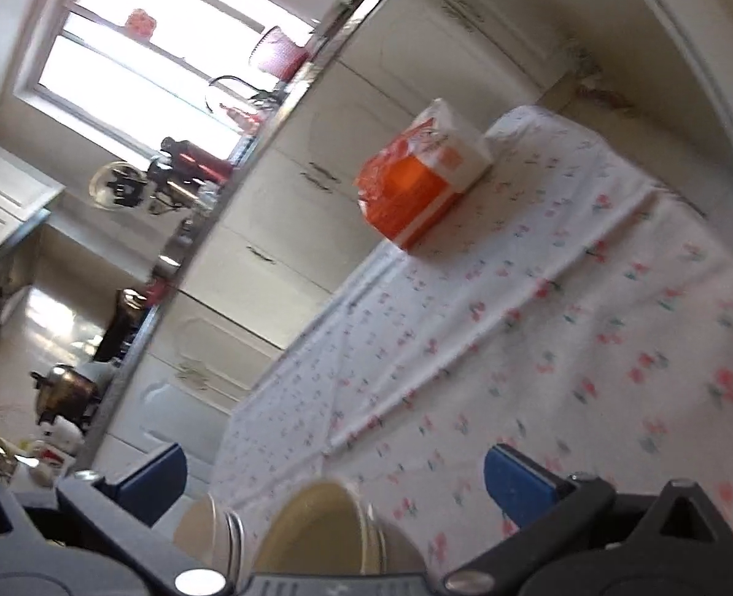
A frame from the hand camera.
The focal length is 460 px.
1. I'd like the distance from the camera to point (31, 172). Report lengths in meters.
Around 1.745 meters.
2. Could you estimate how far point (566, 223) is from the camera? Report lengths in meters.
Around 0.254 meters.
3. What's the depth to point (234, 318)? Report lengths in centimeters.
Around 187.8 centimeters.
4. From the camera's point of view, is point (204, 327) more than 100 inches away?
No.
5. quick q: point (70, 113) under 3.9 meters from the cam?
Yes.
